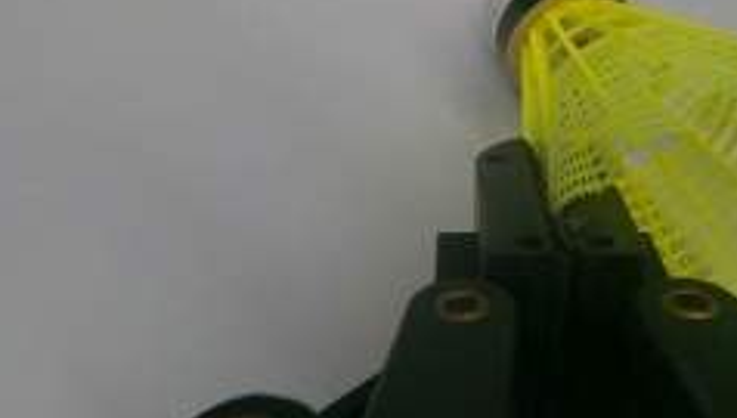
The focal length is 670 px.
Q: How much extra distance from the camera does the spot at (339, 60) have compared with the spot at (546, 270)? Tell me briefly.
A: 67mm farther.
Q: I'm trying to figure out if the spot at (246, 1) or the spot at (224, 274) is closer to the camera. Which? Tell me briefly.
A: Going with the spot at (224, 274).
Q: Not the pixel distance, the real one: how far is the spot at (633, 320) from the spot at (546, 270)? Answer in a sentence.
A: They're about 11mm apart.
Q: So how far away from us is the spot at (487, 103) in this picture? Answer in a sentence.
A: The camera is 140mm from the spot at (487, 103).
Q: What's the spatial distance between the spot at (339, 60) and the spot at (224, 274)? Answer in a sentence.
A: They're about 51mm apart.
